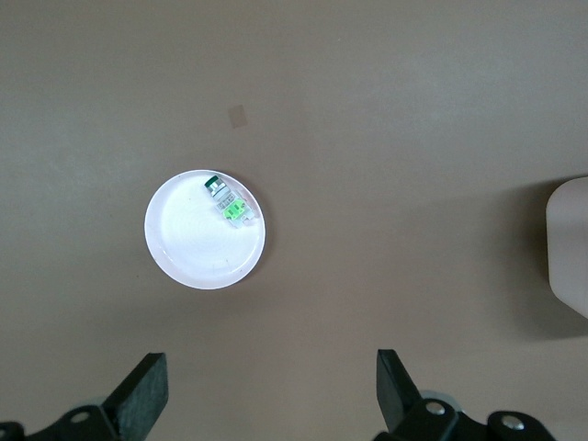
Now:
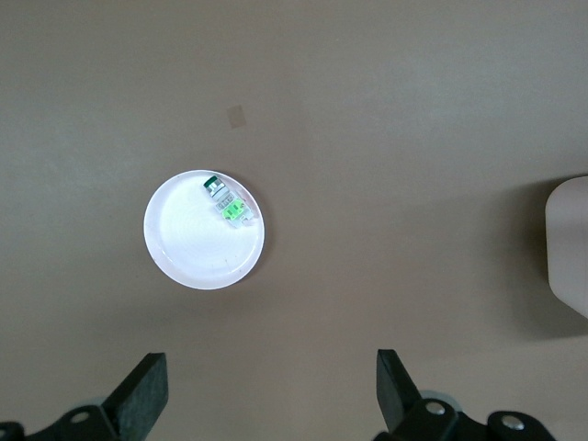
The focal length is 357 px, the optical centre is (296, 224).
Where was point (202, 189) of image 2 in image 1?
[203, 189]
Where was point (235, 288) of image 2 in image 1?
[236, 287]
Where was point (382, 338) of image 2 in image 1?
[382, 338]
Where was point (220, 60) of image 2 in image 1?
[222, 59]
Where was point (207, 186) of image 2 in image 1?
[208, 185]
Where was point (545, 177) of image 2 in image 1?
[546, 178]
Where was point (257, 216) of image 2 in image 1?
[258, 216]
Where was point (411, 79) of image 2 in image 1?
[412, 79]
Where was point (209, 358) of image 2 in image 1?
[209, 358]
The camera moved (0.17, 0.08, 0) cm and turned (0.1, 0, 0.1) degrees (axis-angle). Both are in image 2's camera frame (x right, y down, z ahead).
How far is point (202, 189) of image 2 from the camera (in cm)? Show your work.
In image 1: (203, 189)
Lens distortion: small
With the camera's turn undone = (203, 189) rotated by (-0.1, 0, -0.1) degrees = (203, 190)
Disparity in x = 203 - 202 = 1 px, too small to triangulate
Depth ≈ 54.2 cm
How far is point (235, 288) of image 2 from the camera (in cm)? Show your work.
In image 1: (236, 287)
Lens distortion: small
With the camera's turn undone = (236, 287) rotated by (-0.1, 0, -0.1) degrees = (236, 288)
Disparity in x = 236 - 235 = 1 px, too small to triangulate
Depth ≈ 57.0 cm
